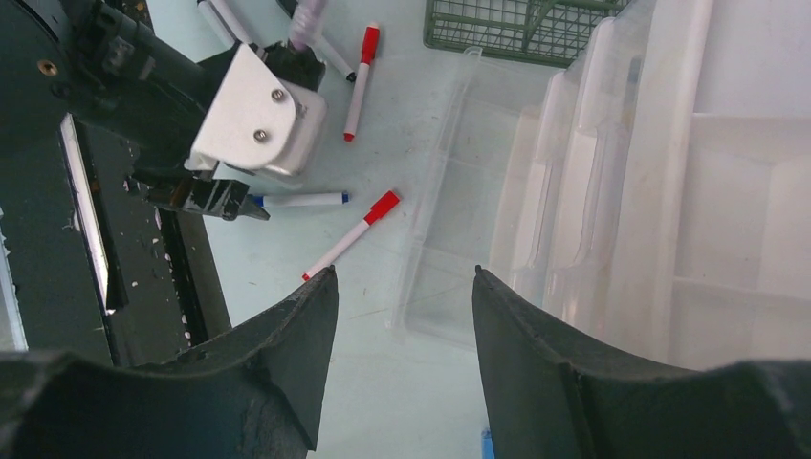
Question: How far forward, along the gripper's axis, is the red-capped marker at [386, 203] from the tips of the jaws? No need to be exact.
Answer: 16 centimeters.

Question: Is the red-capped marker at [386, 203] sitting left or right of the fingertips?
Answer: Left.

